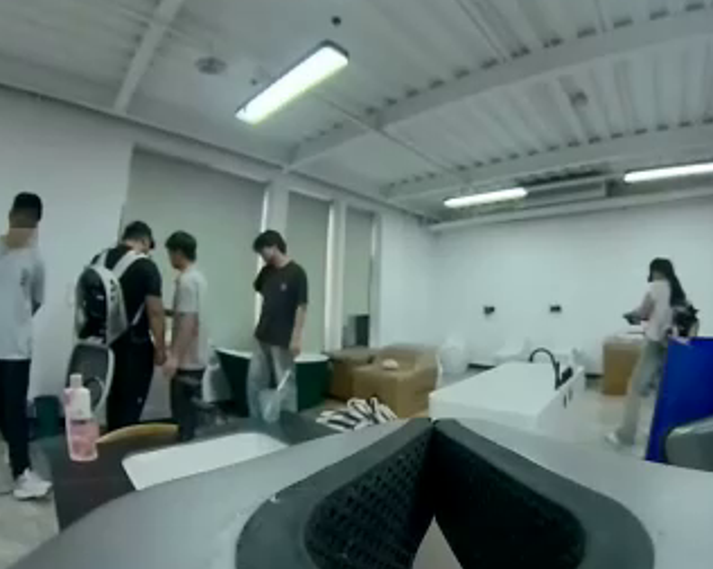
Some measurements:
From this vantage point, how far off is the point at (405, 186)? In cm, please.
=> 466 cm
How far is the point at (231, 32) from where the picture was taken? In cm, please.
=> 198 cm
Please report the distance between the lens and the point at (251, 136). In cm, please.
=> 356 cm
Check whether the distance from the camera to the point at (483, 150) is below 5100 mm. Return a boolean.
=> true
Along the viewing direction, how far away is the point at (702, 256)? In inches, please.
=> 115 in
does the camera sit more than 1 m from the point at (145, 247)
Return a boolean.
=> true
